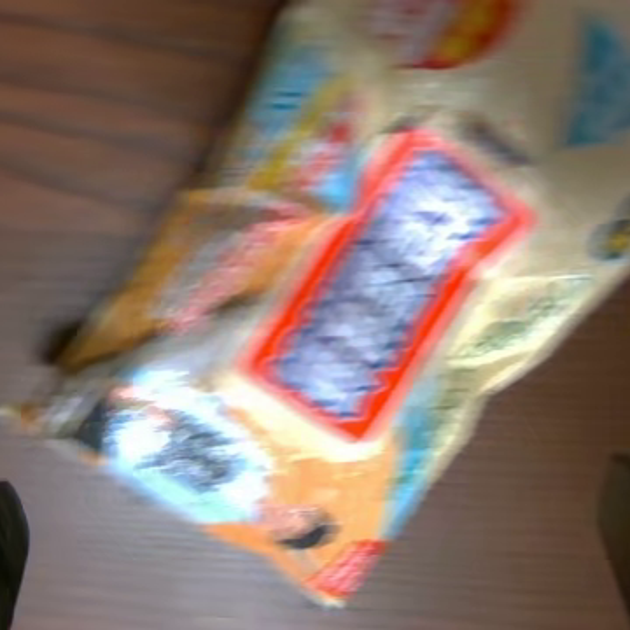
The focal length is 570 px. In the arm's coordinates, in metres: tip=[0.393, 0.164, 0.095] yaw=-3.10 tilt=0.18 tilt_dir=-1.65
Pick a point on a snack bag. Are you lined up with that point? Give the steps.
Snack bag: at (310, 338)
Where the gripper would land: (290, 338)
Error right in the picture ~ 0.006 m
Error up in the picture ~ 0.013 m
Picture right, in the arm's axes = (cos(yaw), sin(yaw)) = (cos(-3.10), sin(-3.10)) = (-0.999, -0.042)
Picture up, in the arm's axes = (-sin(yaw), cos(yaw)) = (0.042, -0.999)
Move = error right * picture right + error up * picture up = 0.006 * (-0.999, -0.042) + 0.013 * (0.042, -0.999) = (-0.005, -0.013) m
New position = tip + move = (0.393, 0.164) + (-0.005, -0.013) = (0.388, 0.151) m
Distance to move = sqrt((-0.005)**2 + (-0.013)**2) = 0.014 m
Lined up (within 0.02 m)? 0.014 < 0.02, so yes
